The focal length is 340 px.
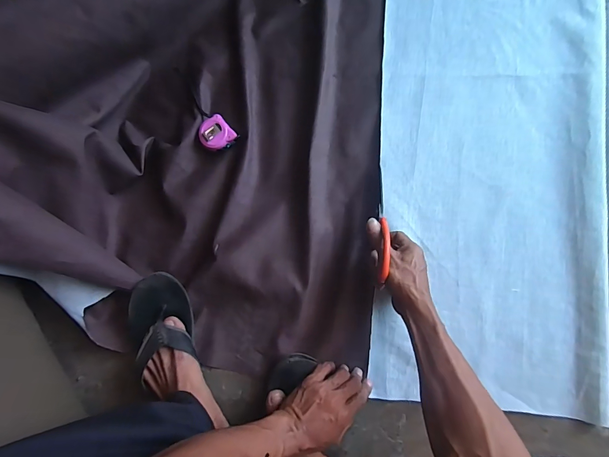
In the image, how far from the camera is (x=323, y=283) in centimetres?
56.9

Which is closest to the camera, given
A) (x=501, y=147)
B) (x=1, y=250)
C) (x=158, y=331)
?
(x=1, y=250)

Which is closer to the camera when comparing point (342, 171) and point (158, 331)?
point (158, 331)

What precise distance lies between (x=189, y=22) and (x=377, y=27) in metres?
0.336

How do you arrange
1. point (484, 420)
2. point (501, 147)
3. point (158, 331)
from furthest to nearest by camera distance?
1. point (501, 147)
2. point (158, 331)
3. point (484, 420)

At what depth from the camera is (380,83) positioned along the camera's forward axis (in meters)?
0.594

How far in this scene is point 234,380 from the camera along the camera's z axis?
0.587m

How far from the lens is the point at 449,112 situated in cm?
58.8

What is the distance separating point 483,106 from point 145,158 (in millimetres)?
591

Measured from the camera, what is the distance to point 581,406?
0.540m

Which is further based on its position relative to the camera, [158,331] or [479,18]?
[479,18]

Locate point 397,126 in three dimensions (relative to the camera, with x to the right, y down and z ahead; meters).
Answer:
(0.157, -0.175, 0.587)

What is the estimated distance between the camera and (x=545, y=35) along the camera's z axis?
586 millimetres

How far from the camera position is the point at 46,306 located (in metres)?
0.587

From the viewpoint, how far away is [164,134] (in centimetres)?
60.1

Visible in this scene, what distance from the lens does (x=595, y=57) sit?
563 mm

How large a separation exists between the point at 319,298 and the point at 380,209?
0.175m

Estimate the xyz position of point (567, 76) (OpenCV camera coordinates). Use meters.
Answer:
(0.425, -0.248, 0.573)

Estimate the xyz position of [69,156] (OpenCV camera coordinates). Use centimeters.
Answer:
(-34.4, -10.6, 47.6)

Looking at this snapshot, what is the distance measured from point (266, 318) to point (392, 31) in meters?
0.546

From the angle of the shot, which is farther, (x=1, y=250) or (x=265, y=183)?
(x=265, y=183)

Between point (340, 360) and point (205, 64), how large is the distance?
0.574 metres

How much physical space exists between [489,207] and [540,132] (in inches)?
5.91
